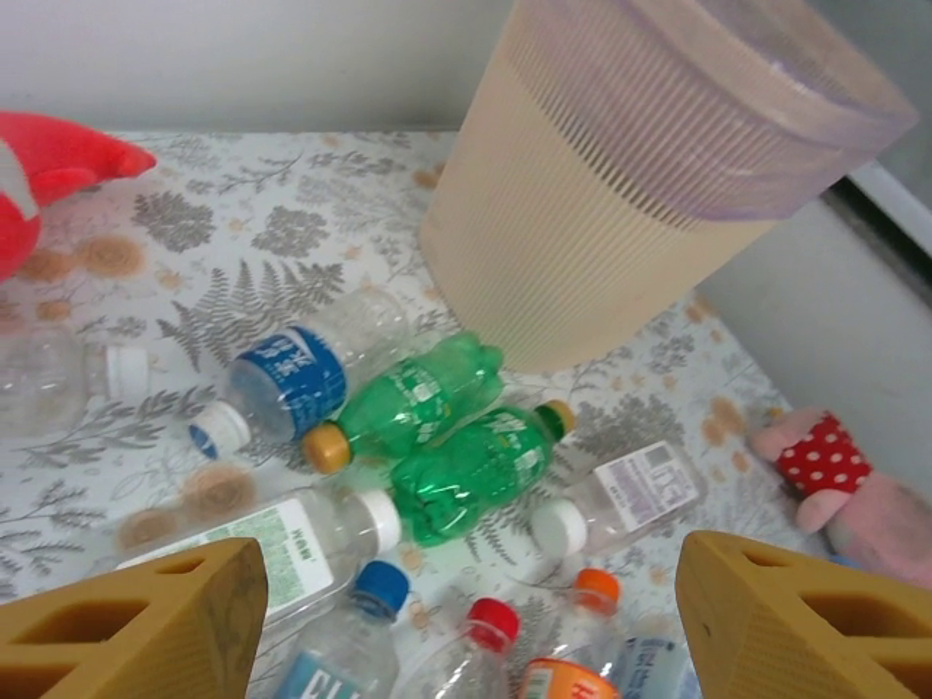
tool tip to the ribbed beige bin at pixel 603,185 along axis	300 mm
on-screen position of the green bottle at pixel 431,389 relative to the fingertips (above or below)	Above
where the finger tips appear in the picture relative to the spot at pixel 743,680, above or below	Above
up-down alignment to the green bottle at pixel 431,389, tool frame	117 mm down
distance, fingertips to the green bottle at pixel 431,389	291 mm
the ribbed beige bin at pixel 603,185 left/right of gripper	Right
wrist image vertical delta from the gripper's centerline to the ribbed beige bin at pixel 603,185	11 mm up
